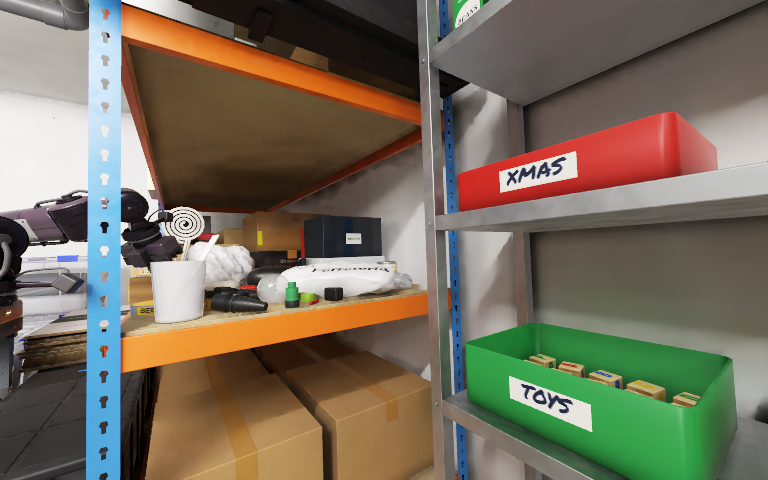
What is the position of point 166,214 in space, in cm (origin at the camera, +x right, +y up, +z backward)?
(-53.4, 6.3, -73.8)

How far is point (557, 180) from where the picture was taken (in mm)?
436

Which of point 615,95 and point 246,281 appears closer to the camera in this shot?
point 615,95

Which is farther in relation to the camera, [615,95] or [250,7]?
[615,95]

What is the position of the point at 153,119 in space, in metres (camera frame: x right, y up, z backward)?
(-0.716, 0.374, -0.934)

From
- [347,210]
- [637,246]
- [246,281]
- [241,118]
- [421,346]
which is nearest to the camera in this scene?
[637,246]

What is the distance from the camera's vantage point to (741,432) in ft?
1.498

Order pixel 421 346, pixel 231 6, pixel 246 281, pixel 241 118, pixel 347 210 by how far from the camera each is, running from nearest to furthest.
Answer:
1. pixel 231 6
2. pixel 241 118
3. pixel 246 281
4. pixel 421 346
5. pixel 347 210

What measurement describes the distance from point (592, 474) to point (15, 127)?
14.617 feet

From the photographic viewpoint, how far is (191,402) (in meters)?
0.919

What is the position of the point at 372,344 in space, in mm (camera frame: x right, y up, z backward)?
(-55, -503, -1448)

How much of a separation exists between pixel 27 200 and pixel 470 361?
13.301ft

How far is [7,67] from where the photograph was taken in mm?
2358

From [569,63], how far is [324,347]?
144.3 cm

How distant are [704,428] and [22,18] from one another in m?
3.456

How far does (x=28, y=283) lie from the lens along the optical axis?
0.428 m

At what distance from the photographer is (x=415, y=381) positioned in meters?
1.017

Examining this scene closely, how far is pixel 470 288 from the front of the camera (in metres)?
0.964

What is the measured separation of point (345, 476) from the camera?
2.617 ft

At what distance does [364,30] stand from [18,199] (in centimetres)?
381.5

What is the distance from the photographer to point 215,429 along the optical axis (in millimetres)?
771

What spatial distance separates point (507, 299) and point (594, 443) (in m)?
0.474
